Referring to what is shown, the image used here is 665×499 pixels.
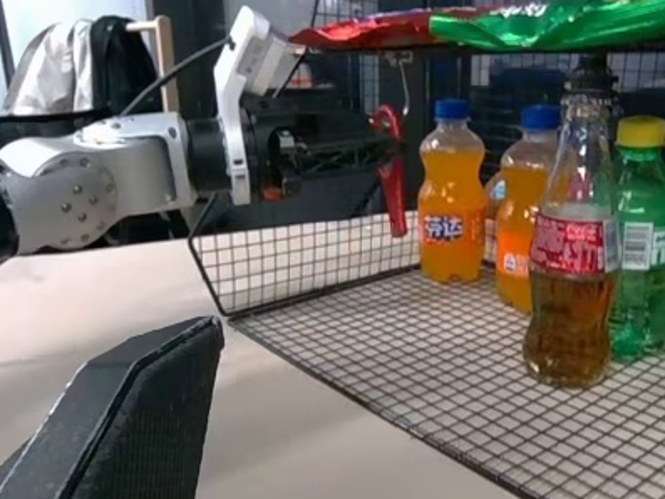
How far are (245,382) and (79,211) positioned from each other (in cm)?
14.1

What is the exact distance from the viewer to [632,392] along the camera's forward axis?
38.9 cm

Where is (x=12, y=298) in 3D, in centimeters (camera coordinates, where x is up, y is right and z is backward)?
(-4.4, -27.7, -59.8)

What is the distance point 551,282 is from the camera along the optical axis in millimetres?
384

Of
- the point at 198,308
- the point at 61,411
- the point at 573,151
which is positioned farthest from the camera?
the point at 198,308

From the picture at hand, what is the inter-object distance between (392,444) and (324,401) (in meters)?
0.06

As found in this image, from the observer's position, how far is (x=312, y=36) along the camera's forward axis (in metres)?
0.43

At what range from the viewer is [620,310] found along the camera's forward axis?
1.358ft

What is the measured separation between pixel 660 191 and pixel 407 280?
9.86 inches

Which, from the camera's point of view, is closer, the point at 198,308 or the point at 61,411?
the point at 61,411

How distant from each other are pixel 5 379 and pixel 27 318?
0.412 ft

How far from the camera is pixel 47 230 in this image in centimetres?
36.6

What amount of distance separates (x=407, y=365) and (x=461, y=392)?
0.158 ft

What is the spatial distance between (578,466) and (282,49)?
0.29m

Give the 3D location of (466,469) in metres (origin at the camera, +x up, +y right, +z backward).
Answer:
(-0.112, 0.068, -0.326)

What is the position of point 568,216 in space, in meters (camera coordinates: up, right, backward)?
(0.019, 0.138, -0.378)

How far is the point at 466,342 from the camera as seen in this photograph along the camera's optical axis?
0.47 meters

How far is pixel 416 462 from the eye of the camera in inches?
13.18

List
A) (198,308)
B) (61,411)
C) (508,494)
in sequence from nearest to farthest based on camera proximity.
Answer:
1. (61,411)
2. (508,494)
3. (198,308)

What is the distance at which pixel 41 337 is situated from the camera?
19.85 inches

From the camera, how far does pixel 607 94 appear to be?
1.219 feet

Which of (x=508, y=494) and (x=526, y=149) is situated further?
(x=526, y=149)
